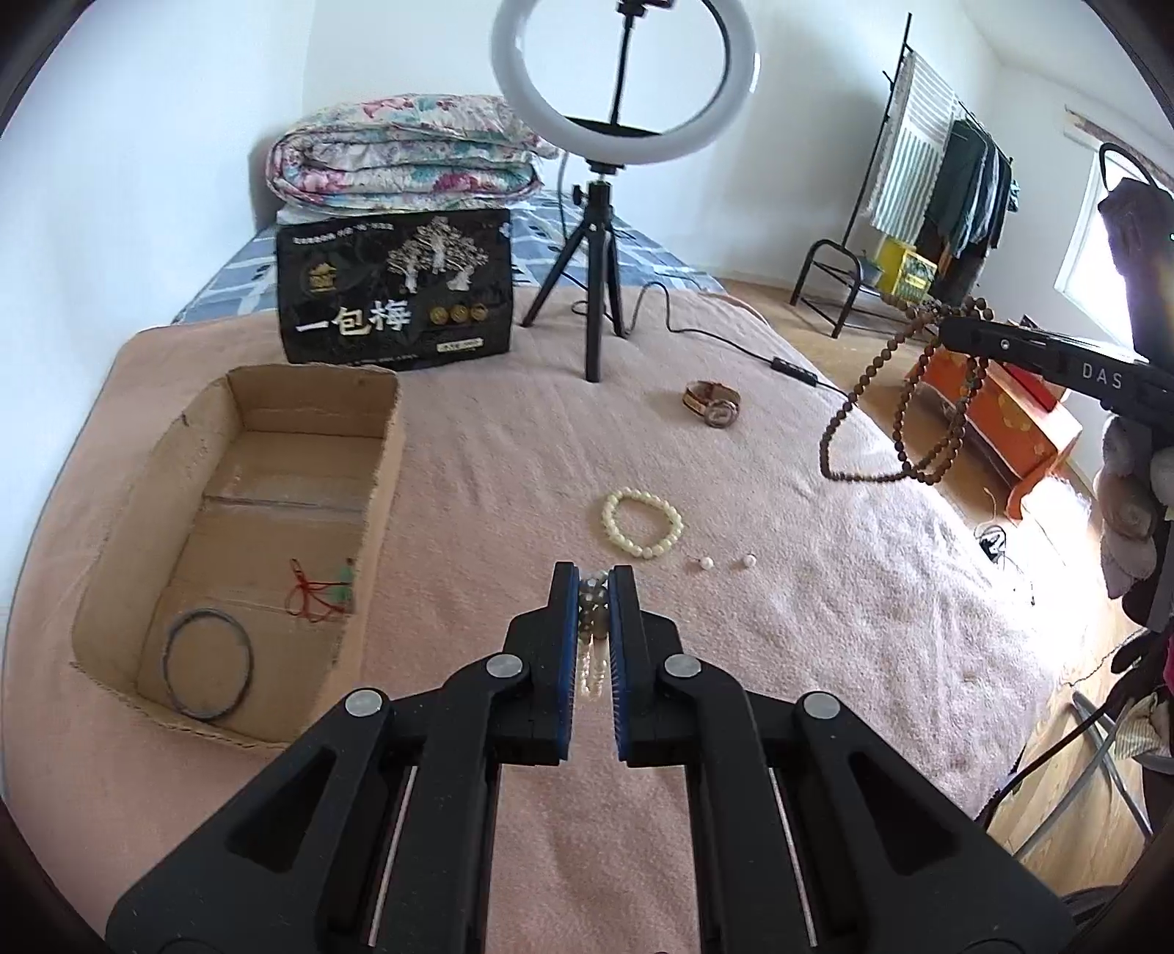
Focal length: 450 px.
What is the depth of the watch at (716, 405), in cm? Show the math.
Actual span ≈ 5.9 cm
Edge pixels: (684, 391), (738, 414)
Apparent span = √((738 - 684)² + (414 - 391)²) = 59 px
Depth = focal length · actual span / apparent span = 450 · 5.9 / 59 = 45.0 cm
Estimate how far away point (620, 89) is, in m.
0.315
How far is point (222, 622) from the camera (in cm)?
19.0
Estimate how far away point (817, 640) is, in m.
0.269
